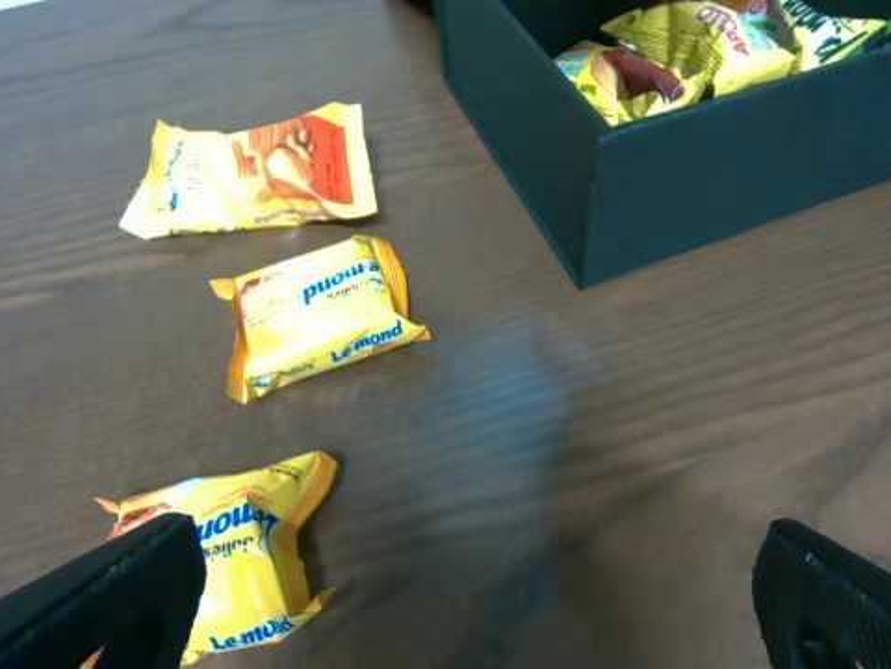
For horizontal centring in the image, the box located at (x=645, y=188) has to move to the left.
Going from the box located at (x=645, y=188) to the yellow packet located at (x=277, y=175) in camera left/right, up/down and forward/back terms: 6.1 in left, 0.8 in up and 2.2 in forward.
